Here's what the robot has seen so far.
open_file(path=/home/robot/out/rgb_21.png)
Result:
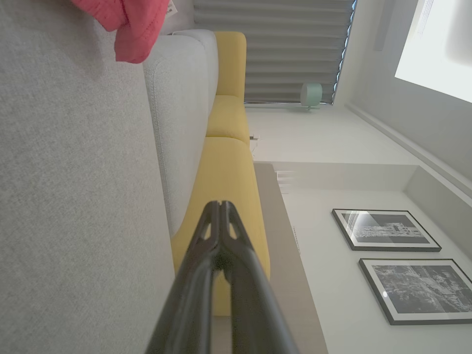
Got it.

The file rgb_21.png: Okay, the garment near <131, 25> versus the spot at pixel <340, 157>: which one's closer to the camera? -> The garment near <131, 25>
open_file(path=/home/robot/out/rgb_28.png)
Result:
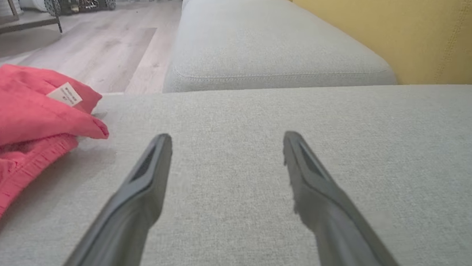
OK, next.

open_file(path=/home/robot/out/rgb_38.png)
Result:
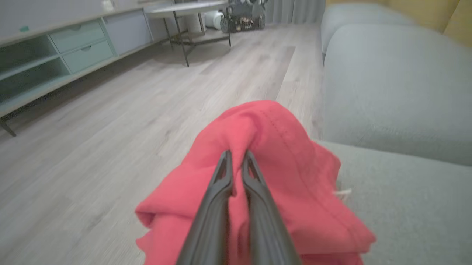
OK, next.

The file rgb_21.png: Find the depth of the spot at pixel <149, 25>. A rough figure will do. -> 8 inches
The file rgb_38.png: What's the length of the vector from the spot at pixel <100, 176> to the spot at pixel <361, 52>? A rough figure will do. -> 47 inches
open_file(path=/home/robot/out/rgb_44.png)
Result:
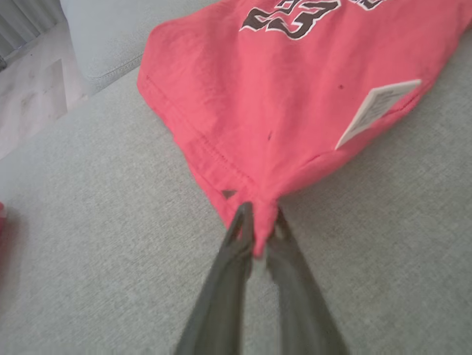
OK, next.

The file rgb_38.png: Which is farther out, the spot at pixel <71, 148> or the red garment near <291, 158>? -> The spot at pixel <71, 148>
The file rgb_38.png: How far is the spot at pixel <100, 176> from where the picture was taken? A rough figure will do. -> 31 inches
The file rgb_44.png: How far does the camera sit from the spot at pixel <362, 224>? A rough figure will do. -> 5 inches
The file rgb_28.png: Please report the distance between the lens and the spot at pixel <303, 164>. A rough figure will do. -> 3 inches
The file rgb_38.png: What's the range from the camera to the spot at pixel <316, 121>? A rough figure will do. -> 38 inches
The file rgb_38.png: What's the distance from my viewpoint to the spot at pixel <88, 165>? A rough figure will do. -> 33 inches
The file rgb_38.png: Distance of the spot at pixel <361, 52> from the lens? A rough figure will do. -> 27 inches
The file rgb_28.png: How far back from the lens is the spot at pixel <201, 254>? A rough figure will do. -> 9 inches
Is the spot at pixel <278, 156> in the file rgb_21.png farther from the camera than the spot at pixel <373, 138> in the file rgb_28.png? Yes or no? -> Yes
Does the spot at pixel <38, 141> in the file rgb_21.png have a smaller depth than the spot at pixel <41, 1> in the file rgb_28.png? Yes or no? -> Yes
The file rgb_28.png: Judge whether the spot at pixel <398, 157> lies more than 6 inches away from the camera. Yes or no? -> Yes
